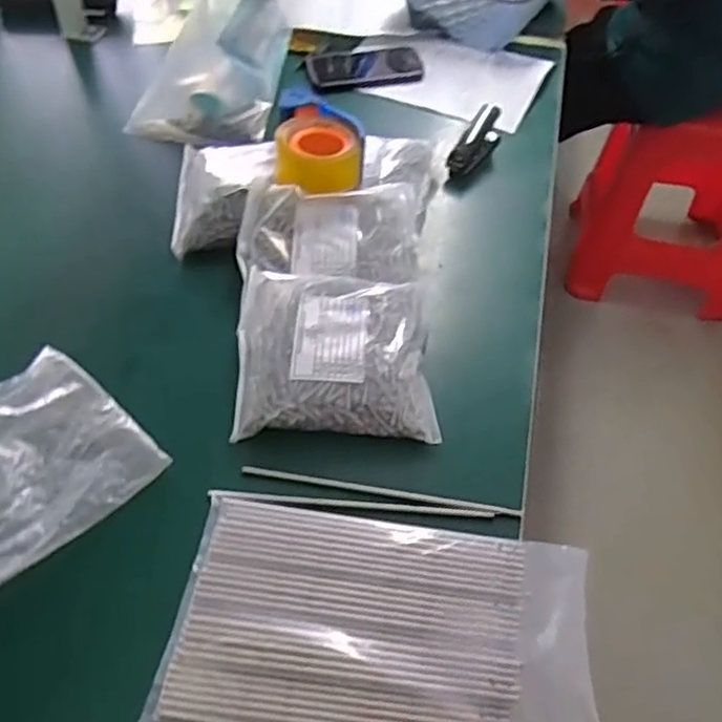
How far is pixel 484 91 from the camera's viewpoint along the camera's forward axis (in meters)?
1.011

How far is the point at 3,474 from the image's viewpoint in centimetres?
64.4

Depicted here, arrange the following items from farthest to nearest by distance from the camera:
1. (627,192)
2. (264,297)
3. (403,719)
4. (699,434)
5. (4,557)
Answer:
(699,434) > (627,192) > (264,297) > (4,557) > (403,719)

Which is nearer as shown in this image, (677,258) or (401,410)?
(401,410)

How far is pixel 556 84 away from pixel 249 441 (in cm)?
68.3

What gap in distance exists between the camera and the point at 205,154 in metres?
0.892

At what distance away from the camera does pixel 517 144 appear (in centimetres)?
95.1

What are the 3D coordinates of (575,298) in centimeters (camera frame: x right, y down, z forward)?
(51.5, -15.0, 173.7)

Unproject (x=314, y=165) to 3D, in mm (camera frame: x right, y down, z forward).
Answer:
(-52, -218, 808)

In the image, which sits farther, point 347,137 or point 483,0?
point 483,0

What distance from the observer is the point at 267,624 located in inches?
22.28

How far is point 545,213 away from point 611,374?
40.44 inches

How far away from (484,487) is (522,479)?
3.5 centimetres

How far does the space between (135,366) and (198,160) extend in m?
0.298

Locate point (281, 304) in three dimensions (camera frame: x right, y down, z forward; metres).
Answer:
(-0.078, -0.056, 0.716)

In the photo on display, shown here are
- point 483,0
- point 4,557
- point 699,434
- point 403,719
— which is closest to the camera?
point 403,719

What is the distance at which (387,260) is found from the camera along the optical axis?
0.771 meters

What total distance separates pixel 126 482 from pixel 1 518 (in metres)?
0.105

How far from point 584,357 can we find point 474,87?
93.6cm

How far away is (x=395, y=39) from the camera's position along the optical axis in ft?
3.533

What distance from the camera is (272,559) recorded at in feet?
1.962

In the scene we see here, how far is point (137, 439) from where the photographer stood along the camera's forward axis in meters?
0.671

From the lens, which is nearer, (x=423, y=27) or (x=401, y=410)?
(x=401, y=410)
